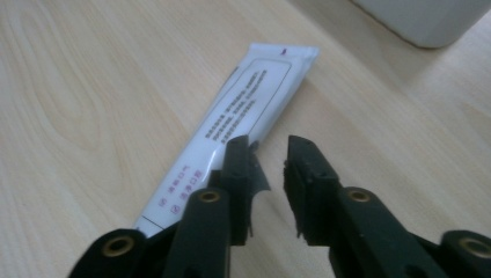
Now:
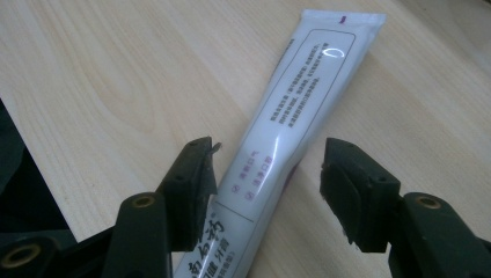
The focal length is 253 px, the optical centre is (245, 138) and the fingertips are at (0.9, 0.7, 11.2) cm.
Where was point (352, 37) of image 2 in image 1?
[288, 65]
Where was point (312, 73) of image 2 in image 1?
[249, 96]
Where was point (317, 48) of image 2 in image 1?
[257, 74]
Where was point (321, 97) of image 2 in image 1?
[255, 117]
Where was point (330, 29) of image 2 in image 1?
[271, 59]
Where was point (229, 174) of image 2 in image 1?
[159, 188]
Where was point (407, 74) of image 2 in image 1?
[343, 102]
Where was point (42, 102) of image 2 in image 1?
out of view
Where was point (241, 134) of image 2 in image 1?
[179, 152]
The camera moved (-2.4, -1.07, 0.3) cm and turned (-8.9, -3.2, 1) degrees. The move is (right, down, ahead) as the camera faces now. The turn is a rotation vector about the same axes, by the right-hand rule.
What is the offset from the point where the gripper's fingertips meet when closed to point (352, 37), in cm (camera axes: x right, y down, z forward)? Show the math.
In image 1: (288, 65)
Lens distortion: small
Corrected for the turn = (288, 65) rotated by (8.9, 3.2, -1) degrees = (304, 18)
Disparity in x = 304 - 352 = -48 px
Pixels from centre = 304 - 245 = 59 px
Depth = (focal length · move right - pixels from centre · move ahead) / disparity = (253 · (-2.4) - 59 · 0.3) / (-48) = (-607.2 - 17.7) / (-48) = -624.9 / (-48) = 13.0 cm
Right of the camera ≈ 5.6 cm
Down from the camera ≈ -5.3 cm
Offset = (right, down, depth) - fingertips = (5.6, -5.3, 13.0) - (0.9, 0.7, 11.2) = (4.7, -6.0, 1.8) cm
If I closed now, would that point be between the fingertips? no
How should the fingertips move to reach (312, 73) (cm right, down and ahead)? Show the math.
In image 1: (249, 96)
Lens distortion: small
Corrected for the turn = (249, 96) rotated by (8.9, 3.2, -1) degrees = (263, 54)
Disparity in x = 263 - 312 = -49 px
Pixels from centre = 263 - 245 = 18 px
Depth = (focal length · move right - pixels from centre · move ahead) / disparity = (253 · (-2.4) - 18 · 0.3) / (-49) = (-607.2 - 5.4) / (-49) = -612.6 / (-49) = 12.5 cm
Right of the camera = (x - centre x) · depth / focal length = (312 - 245) · 12.5 / 253 = 3.3 cm
Down from the camera = (y - centre y) · depth / focal length = (73 - 138) · 12.5 / 253 = -3.2 cm
Offset = (right, down, depth) - fingertips = (3.3, -3.2, 12.5) - (0.9, 0.7, 11.2) = (2.4, -3.9, 1.3) cm
If I closed now, would that point be between the fingertips? no
